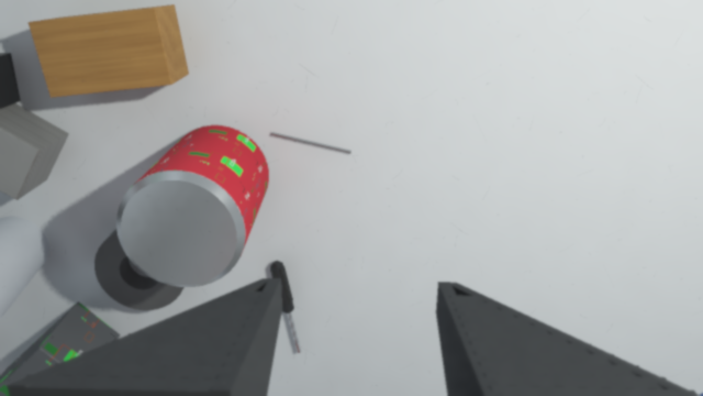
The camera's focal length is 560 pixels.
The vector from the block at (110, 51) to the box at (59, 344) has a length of 224 millimetres.
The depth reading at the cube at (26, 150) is 373 millimetres.
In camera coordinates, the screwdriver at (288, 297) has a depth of 453 millimetres.
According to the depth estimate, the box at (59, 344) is 423 millimetres from the camera.
